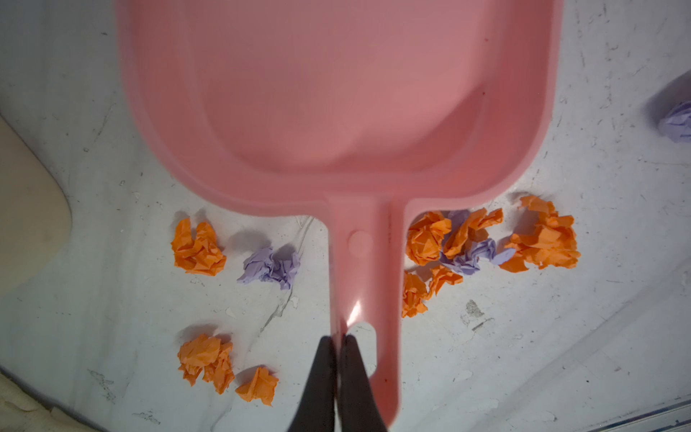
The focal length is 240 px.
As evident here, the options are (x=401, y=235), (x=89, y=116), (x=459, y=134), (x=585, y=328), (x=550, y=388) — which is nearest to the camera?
(x=401, y=235)

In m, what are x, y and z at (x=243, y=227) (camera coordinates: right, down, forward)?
(-0.068, 0.009, 0.172)

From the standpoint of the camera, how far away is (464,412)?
0.774 ft

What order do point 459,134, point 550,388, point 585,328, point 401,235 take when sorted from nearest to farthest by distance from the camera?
point 401,235
point 459,134
point 585,328
point 550,388

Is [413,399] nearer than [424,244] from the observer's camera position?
No

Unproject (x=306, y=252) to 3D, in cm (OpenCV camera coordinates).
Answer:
(-2.4, 2.6, 17.8)

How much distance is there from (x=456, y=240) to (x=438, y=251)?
0.53 inches

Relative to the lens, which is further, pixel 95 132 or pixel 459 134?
pixel 95 132

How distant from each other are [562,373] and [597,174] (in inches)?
6.67

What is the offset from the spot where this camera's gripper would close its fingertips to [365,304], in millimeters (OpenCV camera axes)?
(11, -19, -3)

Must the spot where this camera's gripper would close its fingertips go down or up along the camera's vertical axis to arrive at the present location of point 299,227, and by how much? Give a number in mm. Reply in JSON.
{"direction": "up", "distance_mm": 42}

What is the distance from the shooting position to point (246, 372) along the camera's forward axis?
0.226 metres

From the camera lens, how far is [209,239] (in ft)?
0.544

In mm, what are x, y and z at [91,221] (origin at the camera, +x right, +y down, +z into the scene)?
(-178, 5, 175)

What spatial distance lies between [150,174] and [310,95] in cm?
12.4

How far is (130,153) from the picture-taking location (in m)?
0.156

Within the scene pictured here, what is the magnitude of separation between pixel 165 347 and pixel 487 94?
29.6cm

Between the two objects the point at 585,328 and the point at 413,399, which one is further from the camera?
the point at 413,399

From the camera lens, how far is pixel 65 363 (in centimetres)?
23.1

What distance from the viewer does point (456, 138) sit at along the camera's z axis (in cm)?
11.4

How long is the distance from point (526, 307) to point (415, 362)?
0.099m

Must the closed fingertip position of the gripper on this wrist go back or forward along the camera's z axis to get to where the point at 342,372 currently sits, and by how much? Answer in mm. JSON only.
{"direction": "back", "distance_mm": 18}

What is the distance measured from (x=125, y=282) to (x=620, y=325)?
0.394m

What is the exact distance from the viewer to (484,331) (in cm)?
19.9

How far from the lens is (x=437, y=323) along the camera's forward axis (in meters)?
0.197

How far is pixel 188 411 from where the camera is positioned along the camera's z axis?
0.251m

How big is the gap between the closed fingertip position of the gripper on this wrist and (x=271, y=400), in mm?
175
